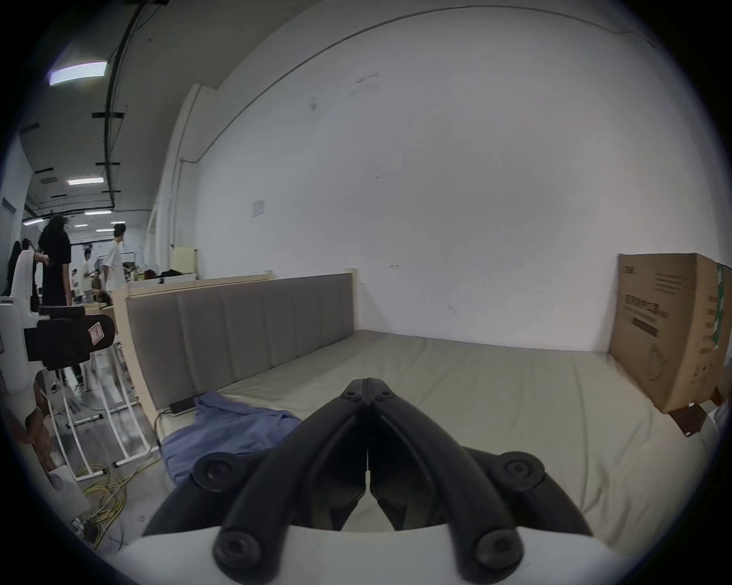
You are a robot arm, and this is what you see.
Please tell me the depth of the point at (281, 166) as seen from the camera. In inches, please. ~63.7 in
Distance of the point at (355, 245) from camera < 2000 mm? yes
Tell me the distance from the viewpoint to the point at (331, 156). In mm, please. ~1338 mm
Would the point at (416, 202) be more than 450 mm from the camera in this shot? yes
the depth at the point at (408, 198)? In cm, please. ~110.8 cm
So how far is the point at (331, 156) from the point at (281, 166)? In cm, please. ~59.1 cm
